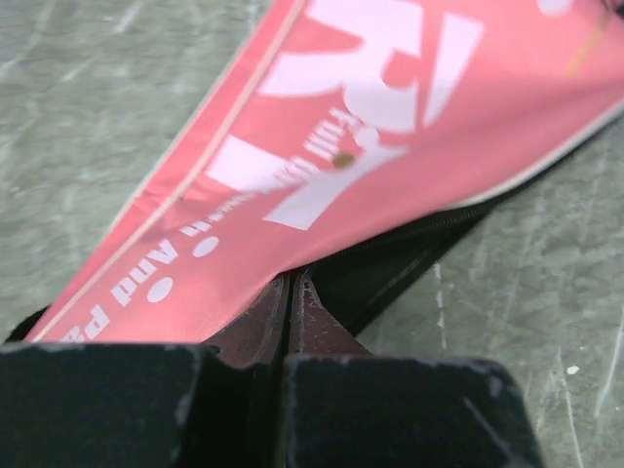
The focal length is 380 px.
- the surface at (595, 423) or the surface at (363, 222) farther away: the surface at (595, 423)
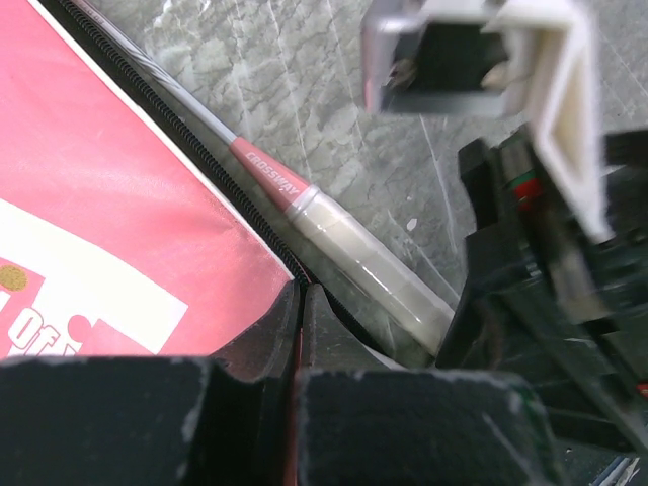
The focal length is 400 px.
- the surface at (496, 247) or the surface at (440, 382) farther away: the surface at (496, 247)
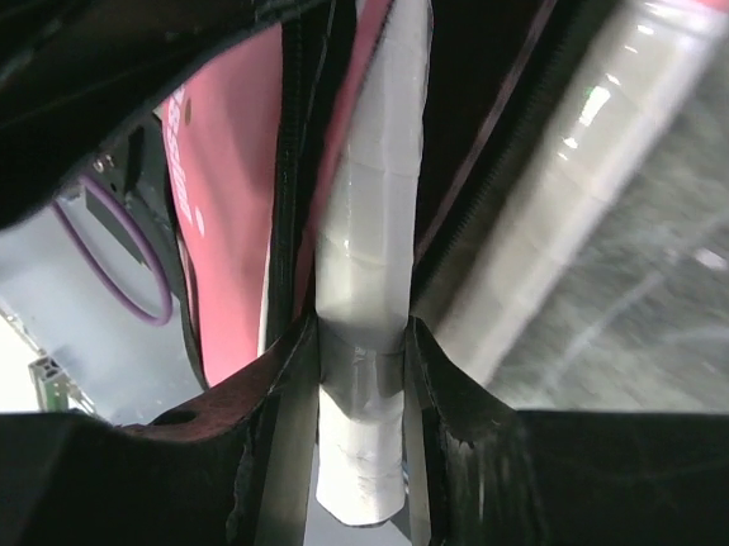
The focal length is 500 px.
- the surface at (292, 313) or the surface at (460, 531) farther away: the surface at (292, 313)
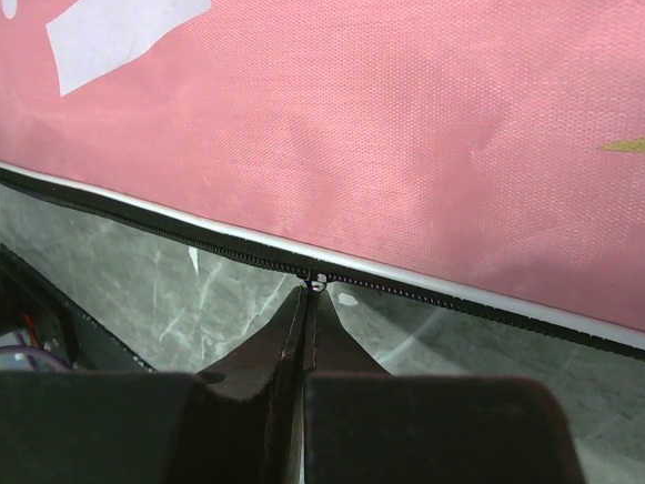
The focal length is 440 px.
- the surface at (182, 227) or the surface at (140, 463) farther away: the surface at (182, 227)
